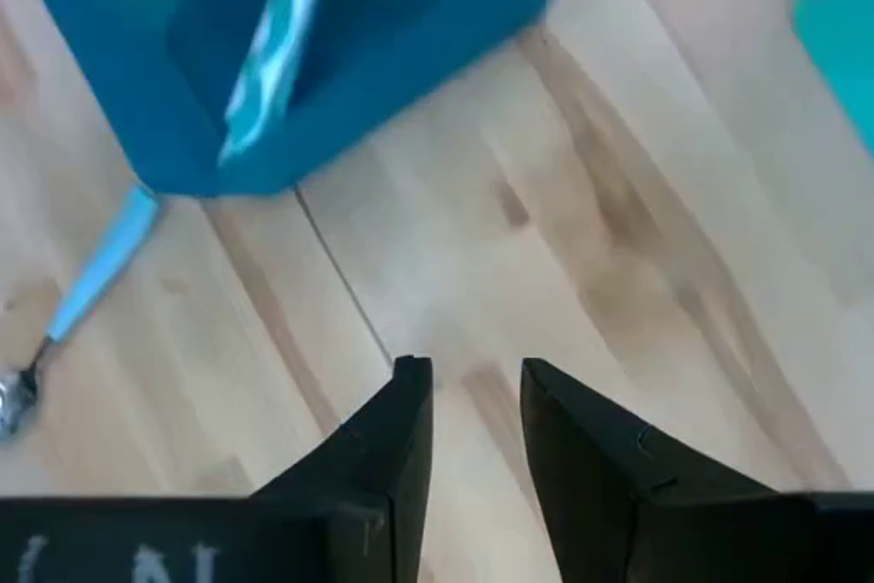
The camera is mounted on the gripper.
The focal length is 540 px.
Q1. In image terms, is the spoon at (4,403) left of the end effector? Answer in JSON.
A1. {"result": true}

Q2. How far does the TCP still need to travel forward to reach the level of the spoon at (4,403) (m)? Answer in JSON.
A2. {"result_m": 0.133}

